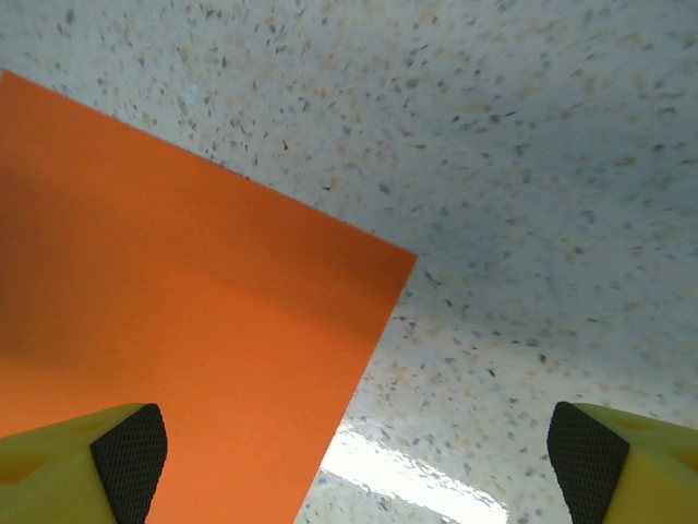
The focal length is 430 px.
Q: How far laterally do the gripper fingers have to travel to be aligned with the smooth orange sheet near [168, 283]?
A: It comes to 7.2 cm to the left.
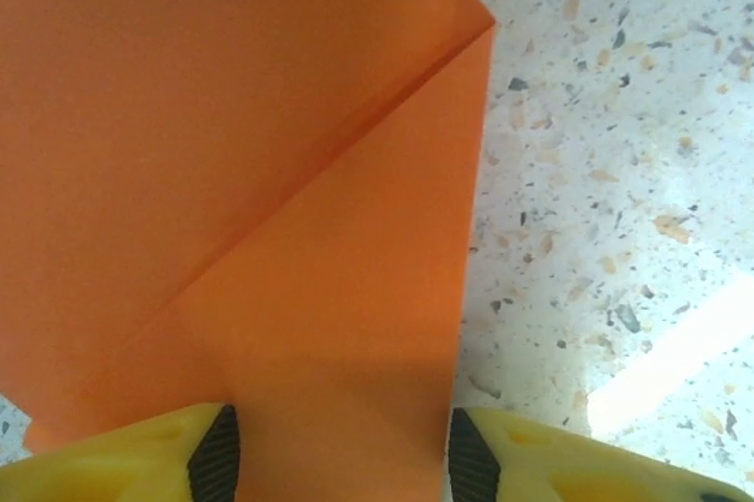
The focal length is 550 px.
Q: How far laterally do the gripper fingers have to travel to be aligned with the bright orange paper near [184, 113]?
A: It comes to 2.9 cm to the left.
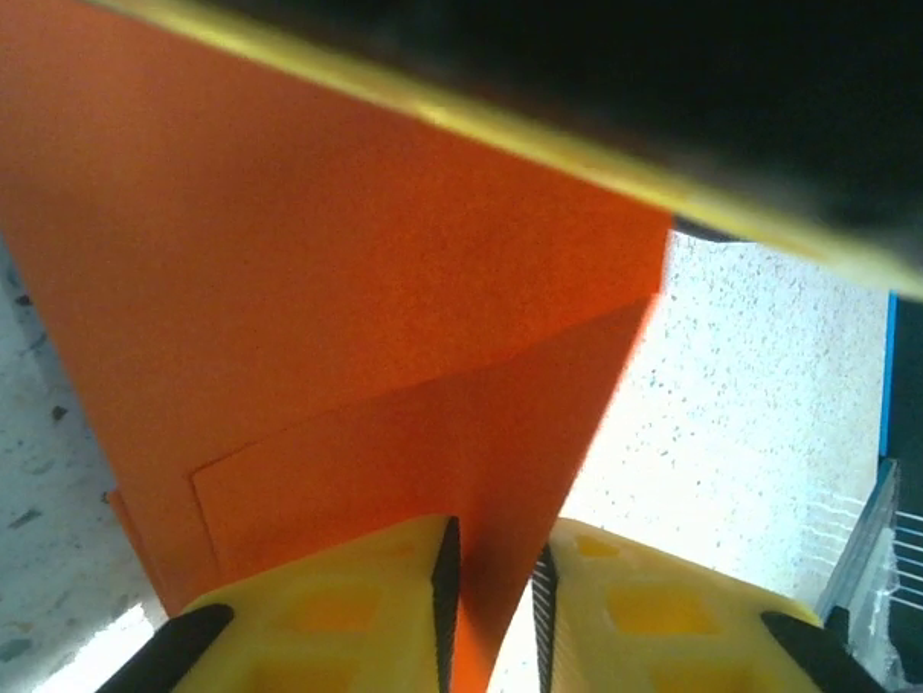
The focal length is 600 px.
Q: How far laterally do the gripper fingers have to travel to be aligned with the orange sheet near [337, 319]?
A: It comes to 2.7 cm to the left.
